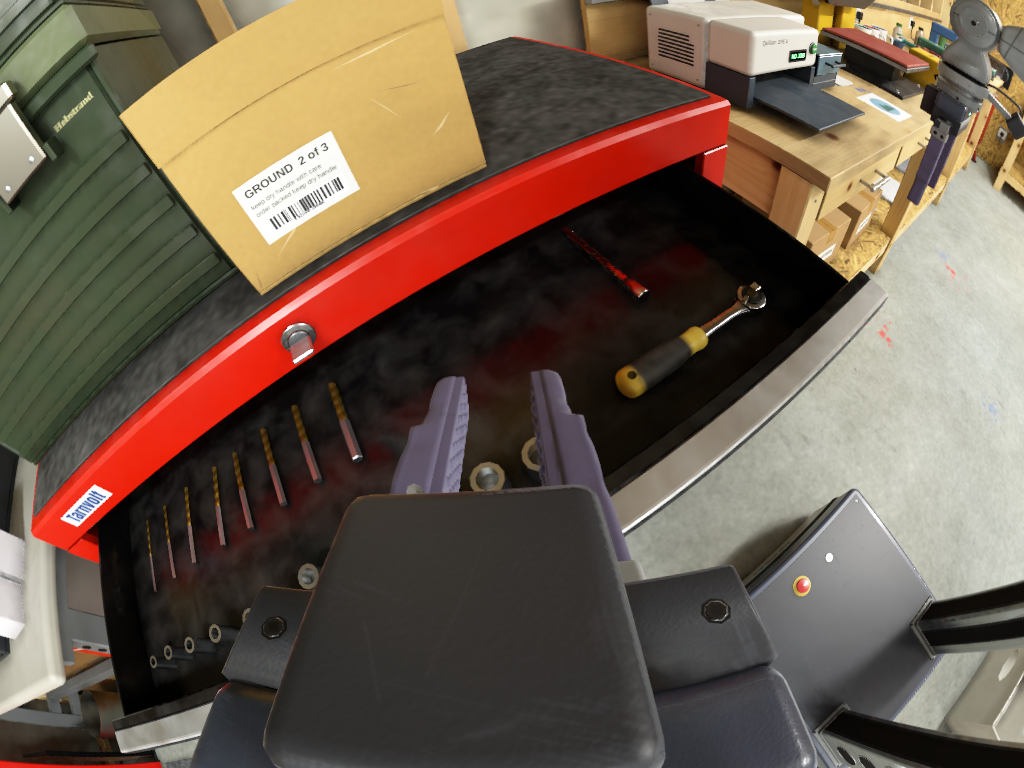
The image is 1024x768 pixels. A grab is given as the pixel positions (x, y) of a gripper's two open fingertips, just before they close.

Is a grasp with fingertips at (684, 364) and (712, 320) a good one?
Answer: No

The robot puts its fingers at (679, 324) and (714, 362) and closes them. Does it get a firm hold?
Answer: Yes

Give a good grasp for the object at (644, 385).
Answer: [[682, 328], [712, 356]]

